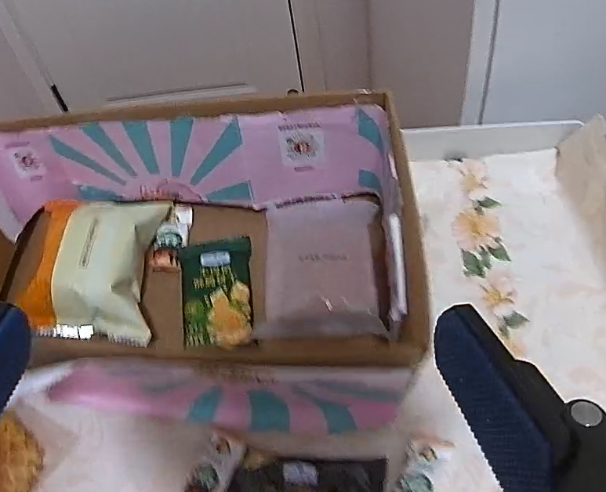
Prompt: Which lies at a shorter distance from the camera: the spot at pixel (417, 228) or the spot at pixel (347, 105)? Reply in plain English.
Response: Looks like the spot at pixel (417, 228).

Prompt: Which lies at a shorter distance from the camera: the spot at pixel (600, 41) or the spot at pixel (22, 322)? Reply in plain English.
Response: Looks like the spot at pixel (22, 322).

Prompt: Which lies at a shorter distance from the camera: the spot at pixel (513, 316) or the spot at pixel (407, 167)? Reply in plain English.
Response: Looks like the spot at pixel (407, 167).

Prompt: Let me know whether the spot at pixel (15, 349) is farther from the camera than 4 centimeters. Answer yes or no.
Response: yes

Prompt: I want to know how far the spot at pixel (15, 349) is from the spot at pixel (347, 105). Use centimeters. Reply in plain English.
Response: Estimated: 24.3 centimeters.

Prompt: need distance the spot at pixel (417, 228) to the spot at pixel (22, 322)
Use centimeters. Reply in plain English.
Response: roughly 17.7 centimeters

